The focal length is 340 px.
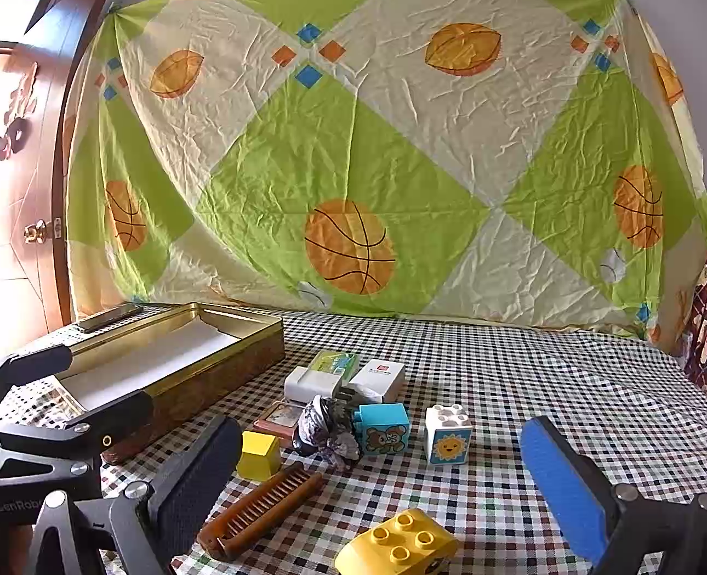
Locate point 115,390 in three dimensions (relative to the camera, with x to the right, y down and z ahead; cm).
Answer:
(-28.3, 11.0, 31.0)

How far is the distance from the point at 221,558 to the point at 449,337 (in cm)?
45.2

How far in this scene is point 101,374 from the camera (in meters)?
0.337

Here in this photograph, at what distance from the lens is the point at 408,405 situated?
0.328 m

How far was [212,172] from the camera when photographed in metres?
0.568

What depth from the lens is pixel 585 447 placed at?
0.232 metres

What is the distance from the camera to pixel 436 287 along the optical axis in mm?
555

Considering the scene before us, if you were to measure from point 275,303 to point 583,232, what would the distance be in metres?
0.586

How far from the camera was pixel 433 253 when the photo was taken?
0.543 metres

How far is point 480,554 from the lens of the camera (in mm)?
146

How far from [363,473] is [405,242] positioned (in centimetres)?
39.2

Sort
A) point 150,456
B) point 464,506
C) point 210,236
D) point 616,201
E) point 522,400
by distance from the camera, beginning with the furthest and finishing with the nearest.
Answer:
point 210,236
point 616,201
point 522,400
point 150,456
point 464,506

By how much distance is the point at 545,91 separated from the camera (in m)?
0.454

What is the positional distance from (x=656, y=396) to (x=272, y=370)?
51.2cm

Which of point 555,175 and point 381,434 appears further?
point 555,175

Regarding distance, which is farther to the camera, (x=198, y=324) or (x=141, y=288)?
(x=141, y=288)

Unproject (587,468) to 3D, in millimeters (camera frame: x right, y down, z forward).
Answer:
(61, 46, 63)

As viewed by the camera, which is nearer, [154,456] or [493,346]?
[154,456]

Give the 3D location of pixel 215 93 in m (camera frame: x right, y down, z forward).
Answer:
(-0.272, -0.379, 0.536)

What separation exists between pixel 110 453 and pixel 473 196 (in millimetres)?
581

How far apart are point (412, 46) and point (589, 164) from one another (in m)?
0.373

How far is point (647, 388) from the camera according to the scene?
0.322m

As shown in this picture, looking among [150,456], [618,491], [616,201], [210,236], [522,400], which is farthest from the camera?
[210,236]
